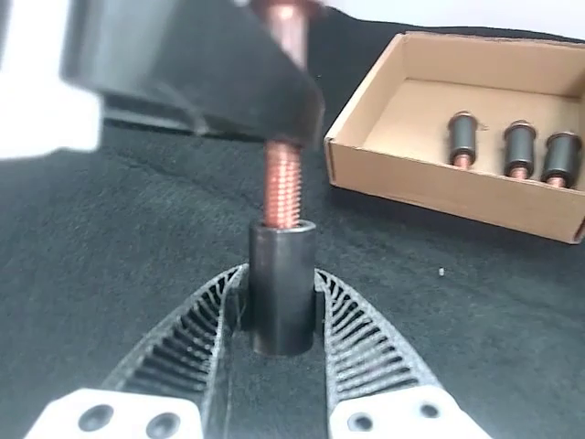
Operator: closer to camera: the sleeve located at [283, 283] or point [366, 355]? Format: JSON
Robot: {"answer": "point [366, 355]"}
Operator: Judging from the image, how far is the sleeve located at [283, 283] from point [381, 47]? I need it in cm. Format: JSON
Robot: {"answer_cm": 35.7}
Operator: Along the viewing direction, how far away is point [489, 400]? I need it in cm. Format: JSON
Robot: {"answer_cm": 19.1}
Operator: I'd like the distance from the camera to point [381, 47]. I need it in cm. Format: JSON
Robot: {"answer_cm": 40.8}
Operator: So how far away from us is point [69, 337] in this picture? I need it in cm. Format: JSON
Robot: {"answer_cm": 23.9}
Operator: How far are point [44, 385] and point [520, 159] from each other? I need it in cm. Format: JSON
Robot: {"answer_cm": 29.8}
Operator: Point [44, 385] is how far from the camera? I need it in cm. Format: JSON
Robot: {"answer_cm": 22.1}
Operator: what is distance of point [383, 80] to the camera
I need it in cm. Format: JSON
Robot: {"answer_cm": 31.4}
